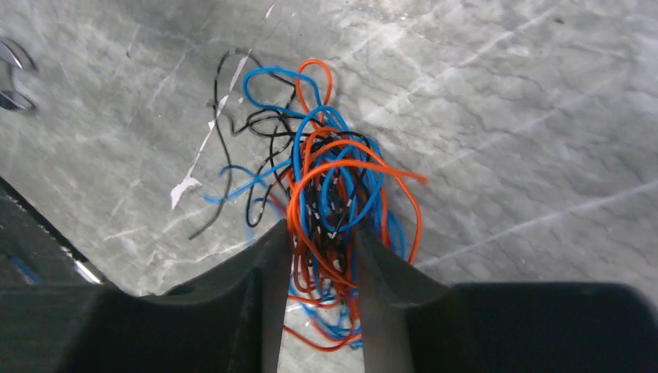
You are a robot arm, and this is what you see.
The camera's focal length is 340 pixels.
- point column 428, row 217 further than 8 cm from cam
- yes
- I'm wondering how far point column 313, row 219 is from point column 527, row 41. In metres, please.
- 0.106 m
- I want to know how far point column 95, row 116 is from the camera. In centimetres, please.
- 21.7 cm
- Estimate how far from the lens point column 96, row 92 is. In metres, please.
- 0.210 m
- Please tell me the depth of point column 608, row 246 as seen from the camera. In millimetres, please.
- 135 mm
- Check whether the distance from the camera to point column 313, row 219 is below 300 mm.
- yes
